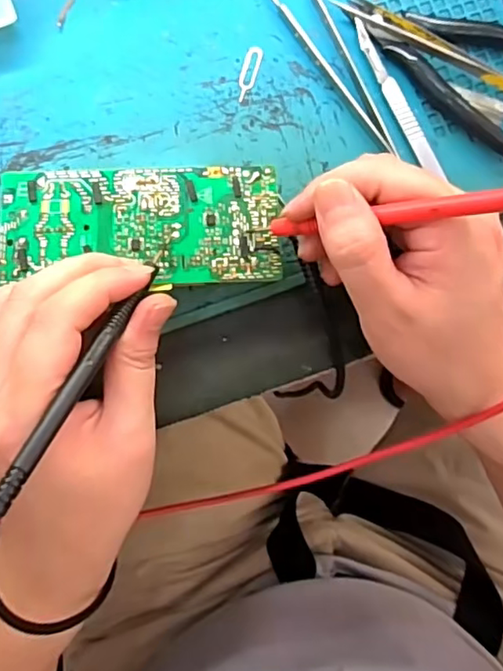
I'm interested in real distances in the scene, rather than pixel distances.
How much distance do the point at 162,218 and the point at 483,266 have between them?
0.462 ft

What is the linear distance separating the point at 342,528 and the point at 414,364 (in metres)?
0.297

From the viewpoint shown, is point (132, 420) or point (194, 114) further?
point (194, 114)

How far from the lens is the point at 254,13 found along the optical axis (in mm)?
297

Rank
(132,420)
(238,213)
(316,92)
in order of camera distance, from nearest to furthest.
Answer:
(132,420), (238,213), (316,92)

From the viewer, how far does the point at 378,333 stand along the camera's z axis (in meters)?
0.242

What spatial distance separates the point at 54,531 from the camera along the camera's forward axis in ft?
0.783

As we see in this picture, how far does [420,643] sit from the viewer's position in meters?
0.411

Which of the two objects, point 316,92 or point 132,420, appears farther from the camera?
point 316,92

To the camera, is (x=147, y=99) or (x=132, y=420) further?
(x=147, y=99)

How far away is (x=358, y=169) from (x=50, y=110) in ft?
0.564

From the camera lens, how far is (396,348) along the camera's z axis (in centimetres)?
24.4

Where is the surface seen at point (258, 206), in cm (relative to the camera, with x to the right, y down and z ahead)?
(0.3, -6.5, 27.3)

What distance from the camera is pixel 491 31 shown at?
11.80 inches

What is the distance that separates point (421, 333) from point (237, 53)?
0.179m

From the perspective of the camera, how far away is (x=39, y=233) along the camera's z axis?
10.48 inches

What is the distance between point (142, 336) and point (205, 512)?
28.1cm

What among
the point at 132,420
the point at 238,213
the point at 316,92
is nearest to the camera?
the point at 132,420

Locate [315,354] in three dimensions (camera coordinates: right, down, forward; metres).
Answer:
(0.030, 0.004, 0.298)

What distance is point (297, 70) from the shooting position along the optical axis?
29.9 cm

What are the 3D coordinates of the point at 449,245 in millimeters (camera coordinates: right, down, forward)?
(74, -37, 224)

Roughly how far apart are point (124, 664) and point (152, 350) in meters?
0.305

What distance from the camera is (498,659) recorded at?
1.561 ft
